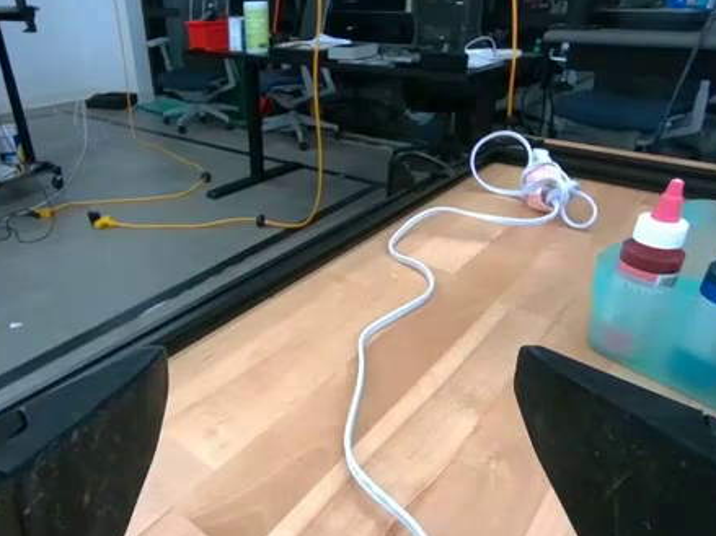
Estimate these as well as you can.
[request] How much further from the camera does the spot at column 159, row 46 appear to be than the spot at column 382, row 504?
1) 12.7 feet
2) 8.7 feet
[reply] 1)
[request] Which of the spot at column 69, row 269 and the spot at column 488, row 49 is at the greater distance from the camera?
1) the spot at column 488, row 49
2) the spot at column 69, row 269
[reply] 1)
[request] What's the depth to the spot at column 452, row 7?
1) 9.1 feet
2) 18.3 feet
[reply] 1)
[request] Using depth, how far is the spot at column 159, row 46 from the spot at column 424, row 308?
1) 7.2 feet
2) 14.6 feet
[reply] 2)
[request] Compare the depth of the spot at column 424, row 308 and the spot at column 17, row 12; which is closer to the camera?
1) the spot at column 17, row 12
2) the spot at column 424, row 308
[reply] 2)
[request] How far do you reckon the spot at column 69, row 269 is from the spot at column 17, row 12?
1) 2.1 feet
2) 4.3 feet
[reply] 2)
